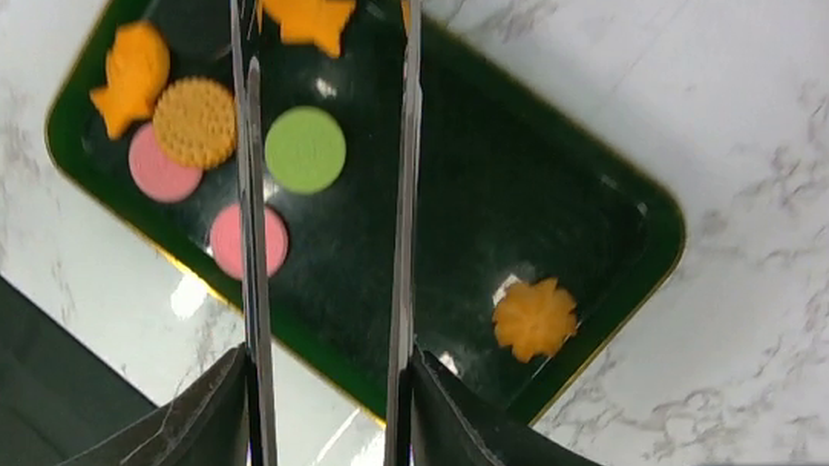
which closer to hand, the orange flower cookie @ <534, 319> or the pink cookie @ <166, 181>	The orange flower cookie
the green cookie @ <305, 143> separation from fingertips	7.7 in
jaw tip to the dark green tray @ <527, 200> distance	7.9 in
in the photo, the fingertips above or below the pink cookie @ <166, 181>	Below
